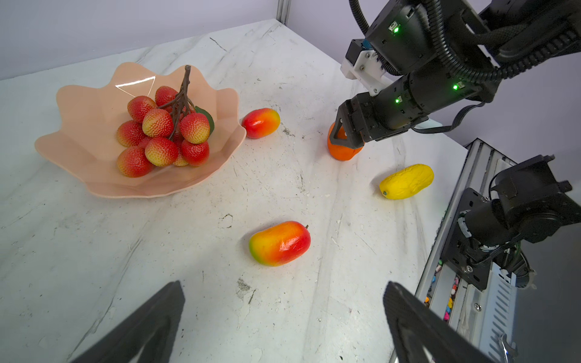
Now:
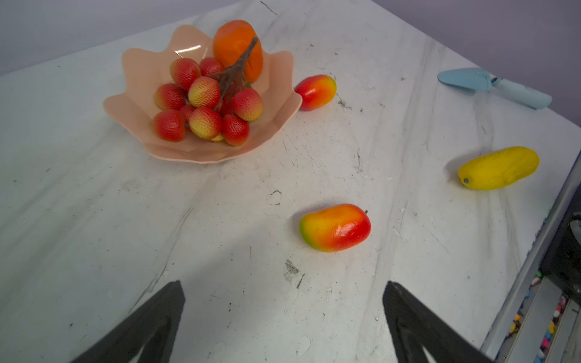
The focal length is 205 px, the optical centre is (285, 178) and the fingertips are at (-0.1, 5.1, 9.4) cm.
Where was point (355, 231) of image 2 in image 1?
[296, 244]
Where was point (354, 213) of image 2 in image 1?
[295, 229]
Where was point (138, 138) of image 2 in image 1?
[78, 177]
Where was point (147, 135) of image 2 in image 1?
[89, 174]
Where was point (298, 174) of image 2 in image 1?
[248, 197]
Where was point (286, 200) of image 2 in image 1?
[237, 222]
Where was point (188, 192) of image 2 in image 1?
[137, 224]
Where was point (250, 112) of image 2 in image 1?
[196, 135]
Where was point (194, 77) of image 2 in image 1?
[148, 111]
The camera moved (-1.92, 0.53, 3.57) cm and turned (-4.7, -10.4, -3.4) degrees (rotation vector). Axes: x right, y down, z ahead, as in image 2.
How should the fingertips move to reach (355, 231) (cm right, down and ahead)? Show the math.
Match in image 1: (296, 244)
Lens distortion: small
With the camera's turn undone = (296, 244) rotated by (4.7, 10.4, 3.4) degrees = (330, 229)
Shift in x = 330 − 355 = -25 px
Pixels from centre = 330 − 285 = 45 px
Depth = (focal length × move right − pixels from centre × move ahead) / shift = (205 × (-1.92) − 45 × 3.57) / (-25) = (-393.6 − 160.65) / (-25) = -554.25 / (-25) = 22.2 cm
Right of the camera ≈ 7.6 cm
Down from the camera ≈ 5.3 cm
From the fingertips = (right, down, depth) − fingertips = (7.6, 5.3, 22.2) − (-0.1, 5.1, 9.4) = (7.7, 0.2, 12.8) cm
Would the fingertips close on that exact spot? no
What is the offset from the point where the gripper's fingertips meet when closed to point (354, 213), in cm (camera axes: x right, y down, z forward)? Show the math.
Match in image 1: (295, 229)
Lens distortion: small
With the camera's turn undone = (295, 229) rotated by (4.7, 10.4, 3.4) degrees = (330, 214)
Shift in x = 330 − 354 = -24 px
Pixels from centre = 330 − 285 = 45 px
Depth = (focal length × move right − pixels from centre × move ahead) / shift = (205 × (-1.92) − 45 × 3.57) / (-24) = (-393.6 − 160.65) / (-24) = -554.25 / (-24) = 23.1 cm
Right of the camera ≈ 7.7 cm
Down from the camera ≈ 3.7 cm
From the fingertips = (right, down, depth) − fingertips = (7.7, 3.7, 23.1) − (-0.1, 5.1, 9.4) = (7.8, -1.4, 13.7) cm
Would the fingertips close on that exact spot? no
